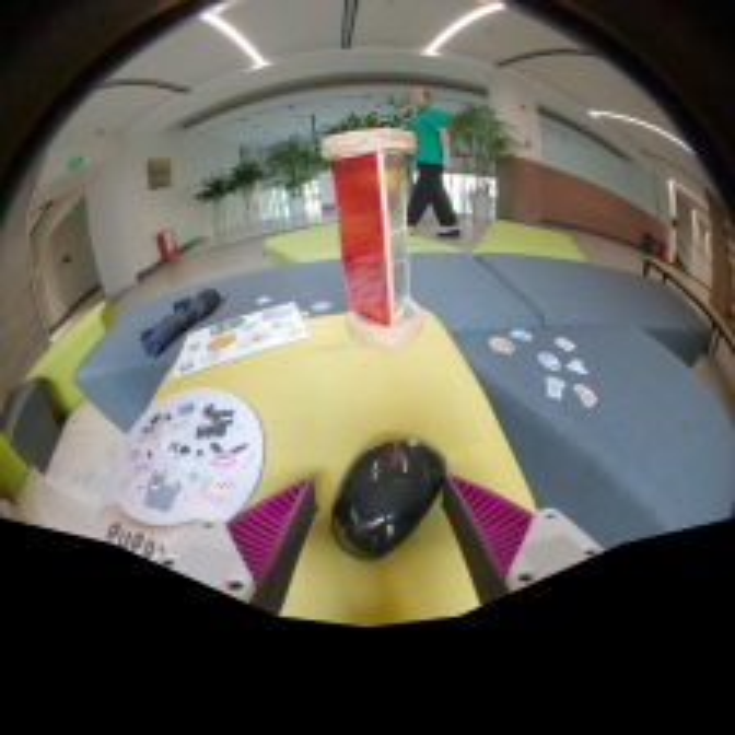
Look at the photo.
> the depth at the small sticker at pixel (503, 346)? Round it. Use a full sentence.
The depth of the small sticker at pixel (503, 346) is 16 in.
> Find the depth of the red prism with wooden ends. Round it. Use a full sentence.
The image puts the red prism with wooden ends at a depth of 9 in.
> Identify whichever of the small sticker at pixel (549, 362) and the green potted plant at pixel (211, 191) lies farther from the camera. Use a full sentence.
Measured from the camera, the farther of the small sticker at pixel (549, 362) and the green potted plant at pixel (211, 191) is the green potted plant.
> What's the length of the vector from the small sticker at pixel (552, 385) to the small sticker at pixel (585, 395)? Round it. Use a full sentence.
A straight line from the small sticker at pixel (552, 385) to the small sticker at pixel (585, 395) would be 2 in long.
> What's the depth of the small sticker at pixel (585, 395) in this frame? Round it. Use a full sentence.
The small sticker at pixel (585, 395) is at a depth of 12 in.
